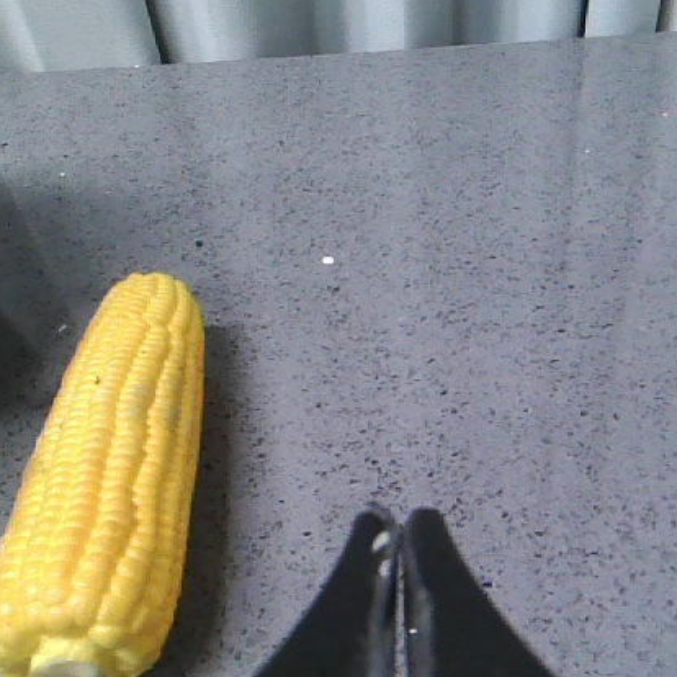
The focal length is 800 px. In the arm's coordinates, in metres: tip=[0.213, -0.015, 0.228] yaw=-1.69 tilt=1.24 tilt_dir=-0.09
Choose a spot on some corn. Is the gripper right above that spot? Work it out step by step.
Corn: at (103, 475)
Spot straight below the gripper: below the image
Offset right in the image ≈ -0.086 m
Offset up in the image ≈ 0.082 m
Image right, in the arm's axes = (cos(yaw), sin(yaw)) = (cos(-1.69), sin(-1.69)) = (-0.119, -0.993)
Image up, in the arm's axes = (-sin(yaw), cos(yaw)) = (0.993, -0.119)
Move = offset right × image right + offset up × image up = -0.086 × (-0.119, -0.993) + 0.082 × (0.993, -0.119) = (0.092, 0.076) m
Target = tip + move = (0.213, -0.015) + (0.092, 0.076) = (0.305, 0.061) m
Distance to move = √(0.092² + 0.076²) = 0.119 m
Lined up (within 0.02 m)? 0.119 ≥ 0.02, so no
